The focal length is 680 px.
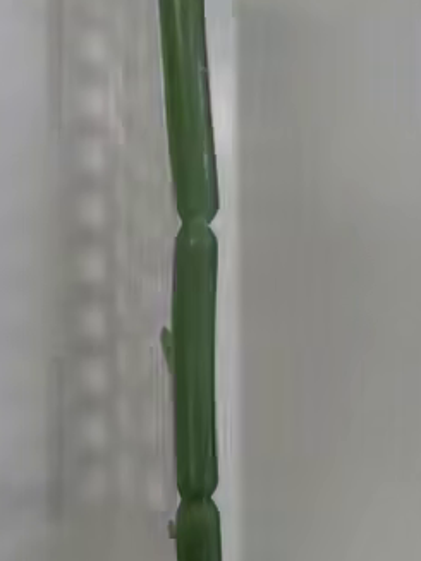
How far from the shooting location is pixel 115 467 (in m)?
0.31

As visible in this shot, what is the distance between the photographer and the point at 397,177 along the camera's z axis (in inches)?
15.15

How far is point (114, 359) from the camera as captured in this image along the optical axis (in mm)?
311

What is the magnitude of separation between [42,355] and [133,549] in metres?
0.10

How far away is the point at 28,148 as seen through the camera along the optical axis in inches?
12.34

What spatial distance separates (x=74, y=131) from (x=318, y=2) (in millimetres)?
155

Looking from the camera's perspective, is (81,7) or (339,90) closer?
(81,7)

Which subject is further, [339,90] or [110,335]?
[339,90]

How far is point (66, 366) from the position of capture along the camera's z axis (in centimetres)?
30.7

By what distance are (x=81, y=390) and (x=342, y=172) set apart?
0.18 meters

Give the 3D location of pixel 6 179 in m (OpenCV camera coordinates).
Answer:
(-0.093, -0.045, 0.309)

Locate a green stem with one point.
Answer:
(193, 313)

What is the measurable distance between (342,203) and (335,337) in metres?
0.07

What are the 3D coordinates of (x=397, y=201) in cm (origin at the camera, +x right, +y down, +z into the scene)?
(10.4, -4.3, 38.4)

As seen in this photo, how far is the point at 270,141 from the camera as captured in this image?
1.184 feet

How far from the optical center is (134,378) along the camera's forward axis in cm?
31.1

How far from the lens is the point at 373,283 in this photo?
37.5 cm

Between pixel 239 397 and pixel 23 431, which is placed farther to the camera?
pixel 239 397
